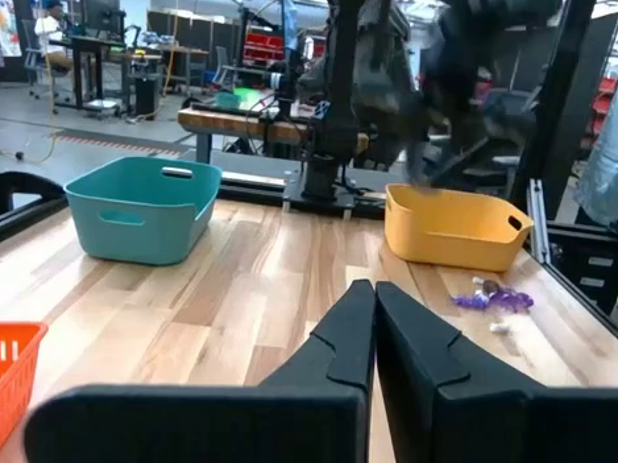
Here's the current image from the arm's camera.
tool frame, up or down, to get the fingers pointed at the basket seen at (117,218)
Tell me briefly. Shift down.
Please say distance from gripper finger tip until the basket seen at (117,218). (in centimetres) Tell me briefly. About 44.2 centimeters from the basket seen at (117,218).
